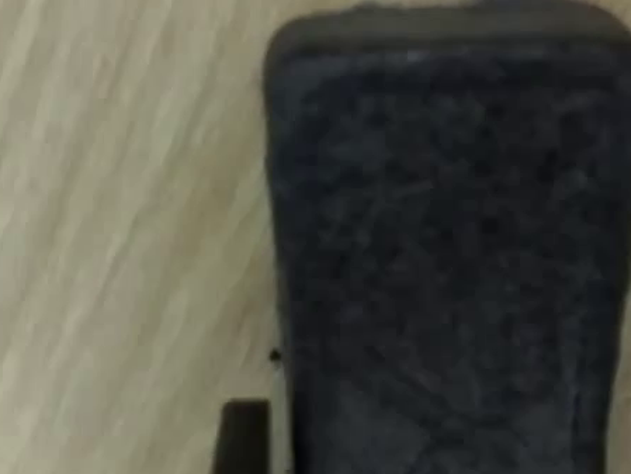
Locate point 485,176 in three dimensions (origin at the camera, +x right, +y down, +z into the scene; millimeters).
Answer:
(21, -7, 129)

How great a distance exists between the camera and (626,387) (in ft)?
0.568

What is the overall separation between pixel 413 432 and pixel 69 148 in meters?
0.067

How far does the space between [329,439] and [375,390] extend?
1.0cm

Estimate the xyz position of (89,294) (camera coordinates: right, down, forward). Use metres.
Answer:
(-0.037, 0.009, 0.166)

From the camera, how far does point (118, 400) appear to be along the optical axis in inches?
6.80

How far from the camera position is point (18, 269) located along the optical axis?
0.164 meters

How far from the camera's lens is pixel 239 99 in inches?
6.10

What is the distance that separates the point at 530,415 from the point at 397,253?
0.094 feet

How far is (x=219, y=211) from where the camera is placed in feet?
0.529

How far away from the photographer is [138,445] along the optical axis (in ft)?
0.577

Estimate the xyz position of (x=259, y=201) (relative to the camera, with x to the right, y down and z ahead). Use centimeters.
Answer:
(-0.9, -0.5, 16.1)

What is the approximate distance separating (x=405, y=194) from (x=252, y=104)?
0.036 metres

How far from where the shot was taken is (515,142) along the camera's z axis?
0.419ft

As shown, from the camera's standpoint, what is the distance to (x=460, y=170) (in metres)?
0.129

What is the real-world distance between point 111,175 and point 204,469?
55 millimetres

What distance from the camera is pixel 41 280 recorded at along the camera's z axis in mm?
165
